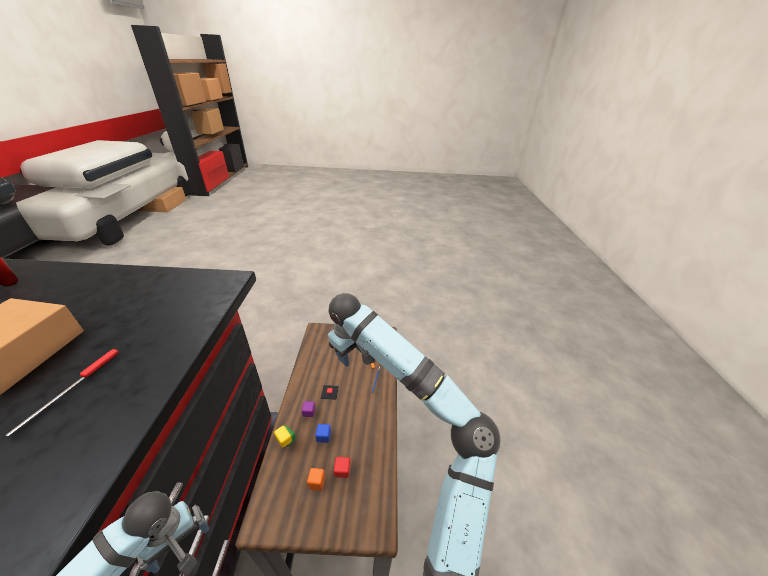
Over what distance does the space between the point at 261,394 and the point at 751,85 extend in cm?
447.3

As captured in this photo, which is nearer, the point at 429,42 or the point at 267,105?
the point at 429,42

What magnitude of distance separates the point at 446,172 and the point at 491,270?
4.090 metres

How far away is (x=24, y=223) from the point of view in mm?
3441

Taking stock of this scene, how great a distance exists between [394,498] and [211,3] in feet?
26.126

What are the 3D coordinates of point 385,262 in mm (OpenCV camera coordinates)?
(19, -323, 3925)

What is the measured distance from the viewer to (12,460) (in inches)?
31.57

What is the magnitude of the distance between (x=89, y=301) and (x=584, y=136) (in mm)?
5970

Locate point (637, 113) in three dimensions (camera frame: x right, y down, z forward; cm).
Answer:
(304.2, -209.4, 371.4)

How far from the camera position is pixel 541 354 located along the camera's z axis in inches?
109.35

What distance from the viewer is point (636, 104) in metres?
3.736

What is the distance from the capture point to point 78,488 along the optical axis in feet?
2.485

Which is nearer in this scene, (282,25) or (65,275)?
(65,275)

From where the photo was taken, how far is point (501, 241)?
452.0cm

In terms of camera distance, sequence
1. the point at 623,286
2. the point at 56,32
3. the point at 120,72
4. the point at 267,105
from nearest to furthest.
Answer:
the point at 623,286 → the point at 56,32 → the point at 120,72 → the point at 267,105

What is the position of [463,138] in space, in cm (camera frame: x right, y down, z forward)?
(172.4, -324.2, 671.4)

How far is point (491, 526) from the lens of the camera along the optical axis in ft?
5.674

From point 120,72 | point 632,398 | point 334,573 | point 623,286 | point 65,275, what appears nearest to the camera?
point 65,275

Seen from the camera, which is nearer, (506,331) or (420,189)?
(506,331)

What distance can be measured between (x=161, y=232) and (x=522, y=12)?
700.4 cm

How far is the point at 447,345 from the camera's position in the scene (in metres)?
2.820

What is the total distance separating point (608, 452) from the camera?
82.30 inches

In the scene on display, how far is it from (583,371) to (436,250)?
223.3cm
